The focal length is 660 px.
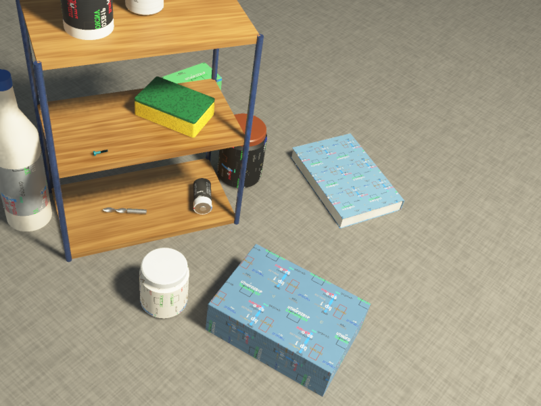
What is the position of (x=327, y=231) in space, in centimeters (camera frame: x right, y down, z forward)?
(10.6, 5.3, 122.4)

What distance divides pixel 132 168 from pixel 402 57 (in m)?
0.769

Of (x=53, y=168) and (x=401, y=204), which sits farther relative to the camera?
(x=401, y=204)

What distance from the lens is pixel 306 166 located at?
1297 mm

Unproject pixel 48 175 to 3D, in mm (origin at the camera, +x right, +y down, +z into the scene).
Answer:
(-395, -49, 1172)

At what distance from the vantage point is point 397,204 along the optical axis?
1.269 meters

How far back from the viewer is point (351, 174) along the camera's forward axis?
1.298 meters

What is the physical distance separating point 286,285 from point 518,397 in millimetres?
404

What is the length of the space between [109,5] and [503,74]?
1.129 m

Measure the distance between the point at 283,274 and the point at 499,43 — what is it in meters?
1.063

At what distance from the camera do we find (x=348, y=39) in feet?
5.507

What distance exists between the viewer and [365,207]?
1241 mm

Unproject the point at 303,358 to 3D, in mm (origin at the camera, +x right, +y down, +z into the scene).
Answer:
(48, 226, 957)

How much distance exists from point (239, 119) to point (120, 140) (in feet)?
0.884

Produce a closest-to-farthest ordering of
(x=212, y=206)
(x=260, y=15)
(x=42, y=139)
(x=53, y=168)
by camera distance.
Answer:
(x=53, y=168) → (x=42, y=139) → (x=212, y=206) → (x=260, y=15)

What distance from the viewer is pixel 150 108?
3.426ft

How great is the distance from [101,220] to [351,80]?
2.318 feet

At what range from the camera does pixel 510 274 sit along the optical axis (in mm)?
1208

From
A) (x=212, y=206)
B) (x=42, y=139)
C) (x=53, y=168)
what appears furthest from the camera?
(x=212, y=206)

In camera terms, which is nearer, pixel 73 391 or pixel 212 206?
pixel 73 391

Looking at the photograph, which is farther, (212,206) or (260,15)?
(260,15)

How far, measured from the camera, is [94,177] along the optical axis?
1.245m

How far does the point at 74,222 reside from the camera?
1150 mm
